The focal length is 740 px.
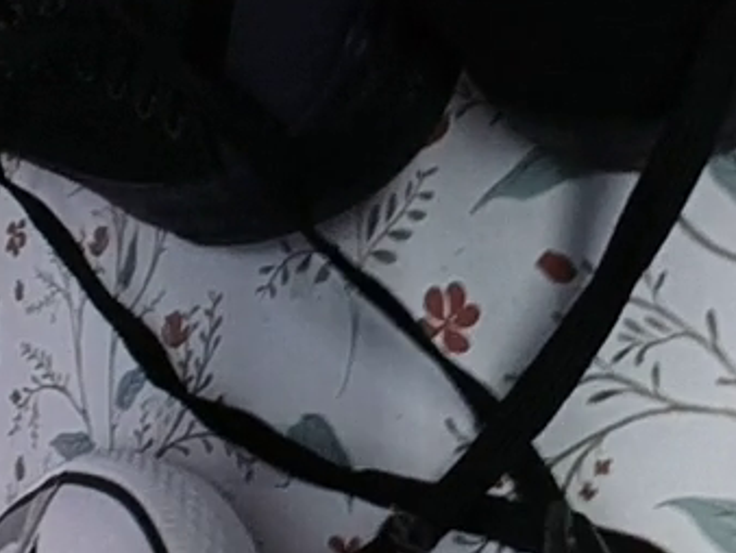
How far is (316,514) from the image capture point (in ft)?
0.62

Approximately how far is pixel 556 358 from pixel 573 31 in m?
0.07

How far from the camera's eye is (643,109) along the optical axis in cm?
12.4

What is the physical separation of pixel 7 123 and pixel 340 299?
134 millimetres

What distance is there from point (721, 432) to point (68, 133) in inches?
7.84

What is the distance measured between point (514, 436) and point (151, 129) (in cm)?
12.1

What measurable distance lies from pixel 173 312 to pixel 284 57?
101mm

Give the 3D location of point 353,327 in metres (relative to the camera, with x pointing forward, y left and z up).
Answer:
(0.192, 0.004, -0.013)

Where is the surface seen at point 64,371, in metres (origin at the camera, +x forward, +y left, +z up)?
(0.256, 0.111, -0.036)

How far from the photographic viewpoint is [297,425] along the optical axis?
0.647ft

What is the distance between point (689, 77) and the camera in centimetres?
11.1

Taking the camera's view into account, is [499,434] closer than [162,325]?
Yes

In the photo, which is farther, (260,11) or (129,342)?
(129,342)

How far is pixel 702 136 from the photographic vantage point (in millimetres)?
115

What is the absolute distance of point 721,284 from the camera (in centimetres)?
14.4

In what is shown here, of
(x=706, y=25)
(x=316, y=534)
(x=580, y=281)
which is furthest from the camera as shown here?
(x=316, y=534)

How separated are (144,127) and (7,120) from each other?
72mm

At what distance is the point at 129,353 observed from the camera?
23.7 centimetres

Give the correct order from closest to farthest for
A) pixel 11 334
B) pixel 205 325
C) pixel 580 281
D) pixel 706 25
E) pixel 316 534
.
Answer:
pixel 706 25, pixel 580 281, pixel 316 534, pixel 205 325, pixel 11 334

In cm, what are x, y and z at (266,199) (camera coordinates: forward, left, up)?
(17.2, 2.4, 1.8)

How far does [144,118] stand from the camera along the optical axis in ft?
0.64

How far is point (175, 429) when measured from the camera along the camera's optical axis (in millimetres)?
222
